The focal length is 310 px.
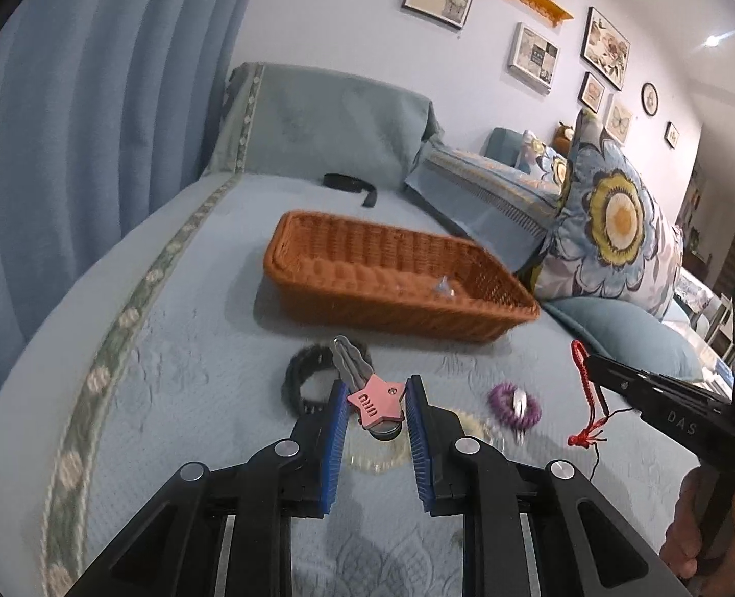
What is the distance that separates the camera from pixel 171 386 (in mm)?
201

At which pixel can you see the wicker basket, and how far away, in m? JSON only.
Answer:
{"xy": [328, 290], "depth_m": 0.253}

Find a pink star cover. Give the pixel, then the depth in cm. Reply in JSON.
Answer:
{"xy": [376, 400], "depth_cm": 11.5}

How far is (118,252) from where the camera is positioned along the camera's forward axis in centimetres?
36.6

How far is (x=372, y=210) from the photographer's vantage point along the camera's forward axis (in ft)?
2.542

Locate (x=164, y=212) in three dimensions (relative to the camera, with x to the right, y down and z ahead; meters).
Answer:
(-0.427, -0.185, 0.541)

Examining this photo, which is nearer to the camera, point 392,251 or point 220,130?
point 392,251

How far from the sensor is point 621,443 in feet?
0.776

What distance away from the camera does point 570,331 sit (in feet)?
1.566

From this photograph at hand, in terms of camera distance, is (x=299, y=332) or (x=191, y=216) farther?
(x=191, y=216)

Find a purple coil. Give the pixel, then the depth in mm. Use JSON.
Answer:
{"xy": [513, 405], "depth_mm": 249}

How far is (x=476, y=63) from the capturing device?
112.8 centimetres

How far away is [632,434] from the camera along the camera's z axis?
25.1 centimetres

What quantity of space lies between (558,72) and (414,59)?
0.888m

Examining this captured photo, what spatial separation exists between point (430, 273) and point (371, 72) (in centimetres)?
114.5

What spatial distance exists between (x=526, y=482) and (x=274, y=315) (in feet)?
0.914

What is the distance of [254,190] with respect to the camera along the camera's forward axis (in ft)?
2.529

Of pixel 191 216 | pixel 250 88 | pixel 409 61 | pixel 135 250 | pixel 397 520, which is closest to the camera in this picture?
pixel 397 520

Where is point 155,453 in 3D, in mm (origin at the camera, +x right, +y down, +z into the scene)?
(-139, 99, 151)

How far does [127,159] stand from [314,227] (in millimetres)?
506
